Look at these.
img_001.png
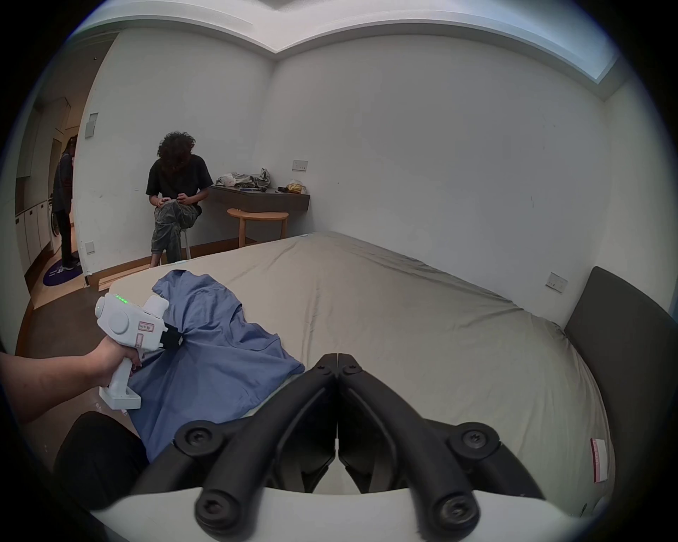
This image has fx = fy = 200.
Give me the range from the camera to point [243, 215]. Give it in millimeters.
1143
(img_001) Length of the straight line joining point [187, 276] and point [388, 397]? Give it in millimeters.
768
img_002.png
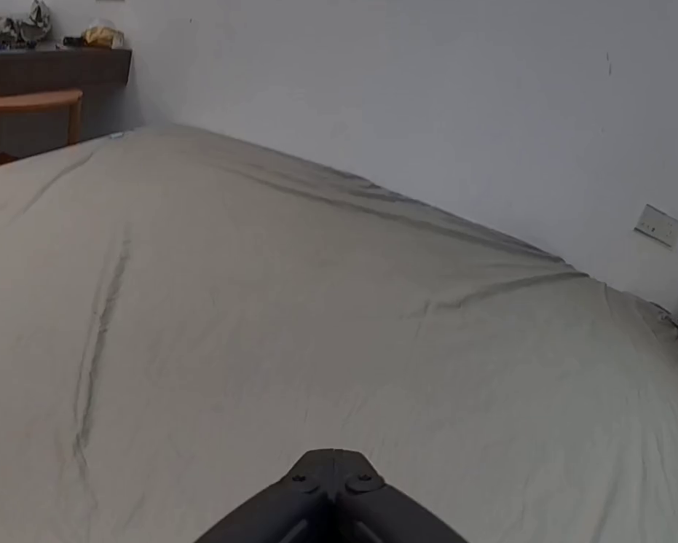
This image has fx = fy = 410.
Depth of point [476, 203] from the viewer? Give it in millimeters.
1263
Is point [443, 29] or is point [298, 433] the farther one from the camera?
point [443, 29]
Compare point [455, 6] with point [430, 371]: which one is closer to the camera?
point [430, 371]
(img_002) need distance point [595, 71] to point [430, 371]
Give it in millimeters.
1068
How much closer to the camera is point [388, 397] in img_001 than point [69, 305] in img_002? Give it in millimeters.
408
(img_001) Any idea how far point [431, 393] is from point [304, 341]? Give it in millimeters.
342
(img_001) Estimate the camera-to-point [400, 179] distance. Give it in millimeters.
1221
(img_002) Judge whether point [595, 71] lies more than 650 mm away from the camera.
yes
